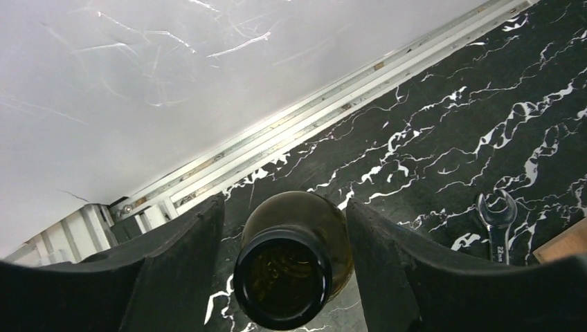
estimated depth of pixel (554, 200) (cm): 35.0
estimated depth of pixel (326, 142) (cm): 38.6
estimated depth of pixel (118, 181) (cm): 37.0
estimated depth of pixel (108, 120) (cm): 26.1
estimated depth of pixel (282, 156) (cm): 38.7
